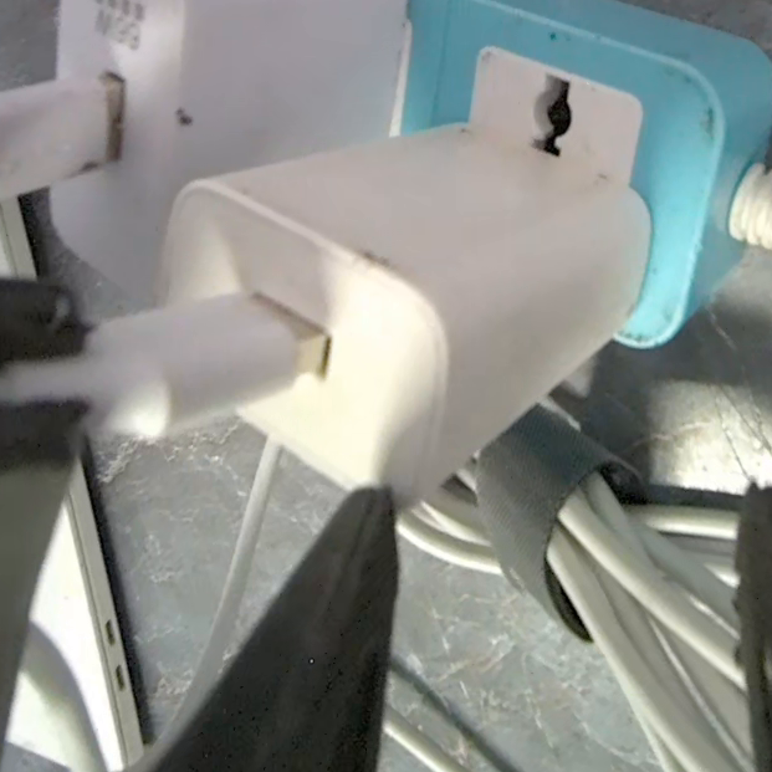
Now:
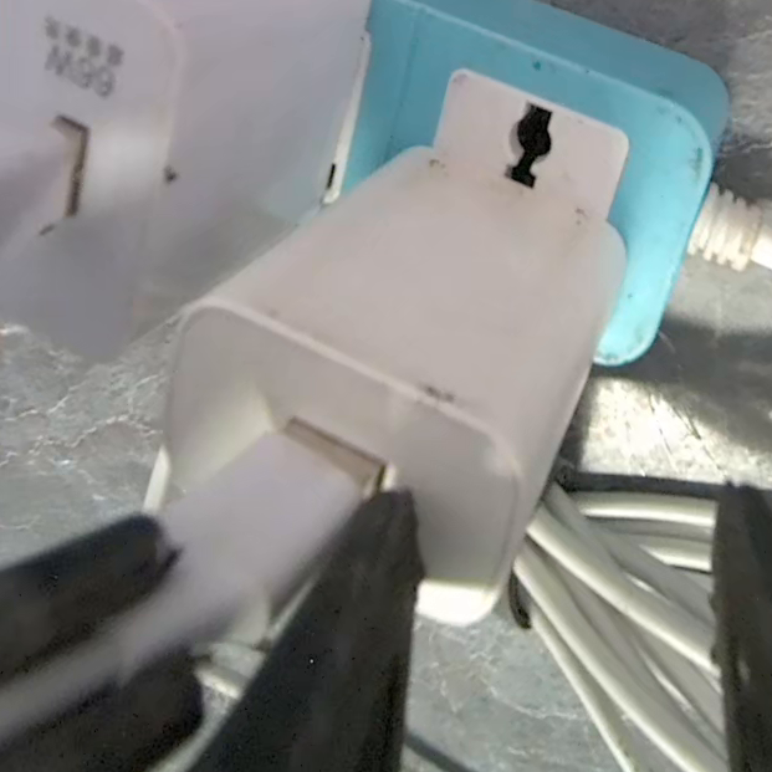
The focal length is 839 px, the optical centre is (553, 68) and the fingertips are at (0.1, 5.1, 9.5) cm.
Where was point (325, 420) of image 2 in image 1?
[282, 294]
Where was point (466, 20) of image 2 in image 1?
out of view
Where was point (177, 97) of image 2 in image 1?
[184, 43]
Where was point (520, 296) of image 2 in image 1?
[498, 215]
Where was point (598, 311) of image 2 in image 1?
[603, 262]
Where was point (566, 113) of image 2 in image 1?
[582, 82]
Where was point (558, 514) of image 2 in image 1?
[598, 507]
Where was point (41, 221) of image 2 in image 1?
[81, 156]
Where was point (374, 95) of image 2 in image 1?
[418, 78]
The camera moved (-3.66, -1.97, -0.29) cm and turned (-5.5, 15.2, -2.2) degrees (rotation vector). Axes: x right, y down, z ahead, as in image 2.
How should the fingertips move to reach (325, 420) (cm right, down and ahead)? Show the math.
In image 1: (282, 294)
Lens distortion: small
With the camera's turn undone = (282, 294) rotated by (5.5, -15.2, 2.2) degrees = (7, 217)
Shift in x = 7 - 325 = -318 px
Pixels from centre = 7 - 553 = -546 px
Depth = (focal length × move right - pixels from centre × move ahead) / shift = (839 × (-3.66) - (-546) × (-0.29)) / (-318) = (-3070.74 - 158.34) / (-318) = -3229.08 / (-318) = 10.2 cm
Right of the camera ≈ -2.8 cm
Down from the camera ≈ 4.0 cm
From the fingertips = (right, down, depth) - fingertips = (-2.8, 4.0, 10.2) - (0.1, 5.1, 9.5) = (-2.9, -1.1, 0.7) cm
Is that point where the fingertips would close? maybe
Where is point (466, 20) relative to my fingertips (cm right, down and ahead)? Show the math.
In image 1: out of view, so can't triangulate
Depth by eye ≈ 14.0 cm
Right of the camera = (x - centre x) × depth / focal length = (466 - 553) × 14.0 / 839 = -1.5 cm
Down from the camera = (y - centre y) × depth / focal length = (20 - 68) × 14.0 / 839 = -0.8 cm
From the fingertips = (right, down, depth) - fingertips = (-1.5, -0.8, 14.0) - (0.1, 5.1, 9.5) = (-1.6, -5.9, 4.5) cm
Is that point where the fingertips would close? no
